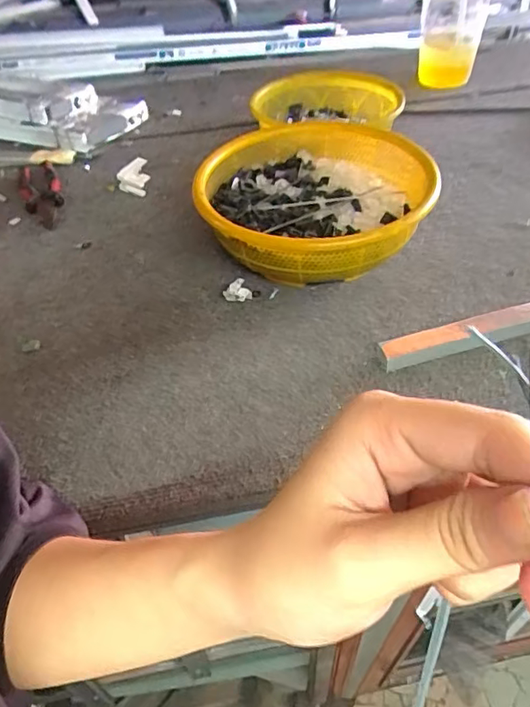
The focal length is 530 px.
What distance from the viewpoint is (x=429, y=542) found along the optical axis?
0.132m

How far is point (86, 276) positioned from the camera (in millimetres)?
574

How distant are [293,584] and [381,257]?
0.381m

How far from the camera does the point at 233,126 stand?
827 mm

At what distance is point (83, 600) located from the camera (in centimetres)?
23.4

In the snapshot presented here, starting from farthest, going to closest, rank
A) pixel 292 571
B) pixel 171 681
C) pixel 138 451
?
pixel 171 681
pixel 138 451
pixel 292 571

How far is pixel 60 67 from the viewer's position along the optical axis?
1765mm

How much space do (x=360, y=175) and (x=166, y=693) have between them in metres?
1.029

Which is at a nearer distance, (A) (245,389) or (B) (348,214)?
(A) (245,389)

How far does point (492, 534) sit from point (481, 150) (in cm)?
71.0

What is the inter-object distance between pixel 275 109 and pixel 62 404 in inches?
22.70

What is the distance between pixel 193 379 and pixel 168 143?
1.692 ft

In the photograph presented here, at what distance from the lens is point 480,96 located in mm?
846

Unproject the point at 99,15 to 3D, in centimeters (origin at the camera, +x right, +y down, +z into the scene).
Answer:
(-70.8, -144.3, 227.2)

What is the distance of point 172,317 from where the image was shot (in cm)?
50.9

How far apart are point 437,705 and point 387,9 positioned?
2.129 m

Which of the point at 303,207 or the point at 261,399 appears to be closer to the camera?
the point at 261,399

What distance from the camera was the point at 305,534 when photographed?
0.147 meters

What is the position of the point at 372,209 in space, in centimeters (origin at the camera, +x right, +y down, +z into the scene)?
(10.9, -14.5, 53.7)

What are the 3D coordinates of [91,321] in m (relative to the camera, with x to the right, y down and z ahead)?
(-0.168, -0.031, 0.515)

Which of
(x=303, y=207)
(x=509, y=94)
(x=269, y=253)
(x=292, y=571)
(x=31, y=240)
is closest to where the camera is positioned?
(x=292, y=571)

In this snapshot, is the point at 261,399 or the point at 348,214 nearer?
the point at 261,399

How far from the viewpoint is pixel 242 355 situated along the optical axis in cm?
46.5
